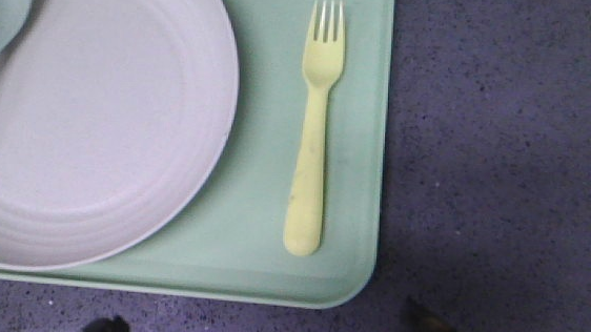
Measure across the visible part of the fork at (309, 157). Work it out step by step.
Real size ≈ 16.2 cm
Edge pixels: (297, 254), (330, 2)
Size in the image = √((330 − 297)² + (254 − 2)²) = 254 px
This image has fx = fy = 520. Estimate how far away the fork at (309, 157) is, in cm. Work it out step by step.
Distance from the camera = focal length × real size / size in the image = 520 × 16.2 / 254 = 33.2 cm
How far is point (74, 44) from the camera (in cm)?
33.9
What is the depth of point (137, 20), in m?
0.339
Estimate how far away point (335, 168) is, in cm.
31.6
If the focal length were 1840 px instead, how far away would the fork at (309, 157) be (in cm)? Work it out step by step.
Distance from the camera = focal length × real size / size in the image = 1840 × 16.2 / 254 = 117.4 cm
